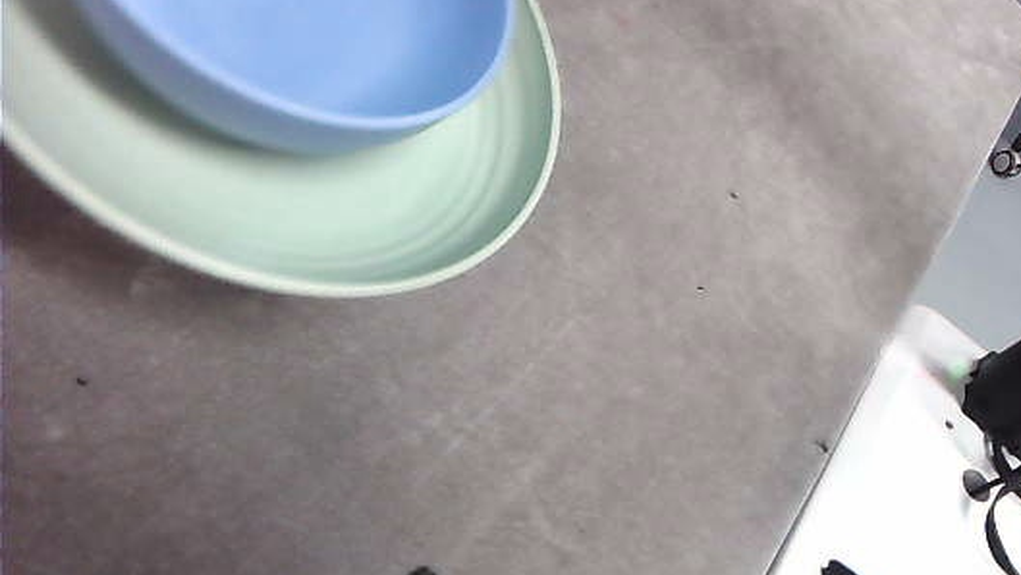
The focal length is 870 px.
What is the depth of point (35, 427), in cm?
29.1
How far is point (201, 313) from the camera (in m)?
0.334
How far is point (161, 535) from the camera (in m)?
0.294
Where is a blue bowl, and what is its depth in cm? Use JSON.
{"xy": [302, 31], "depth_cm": 34.8}
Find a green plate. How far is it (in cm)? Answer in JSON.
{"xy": [400, 215], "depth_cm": 36.5}
